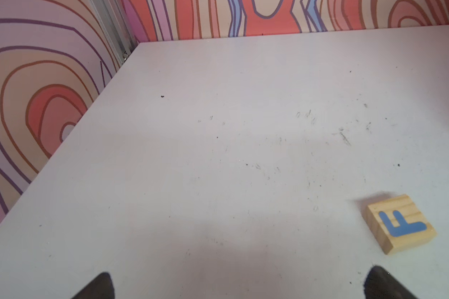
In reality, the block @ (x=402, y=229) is 3.2 centimeters wide.
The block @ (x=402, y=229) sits 15.3 centimeters from the camera.
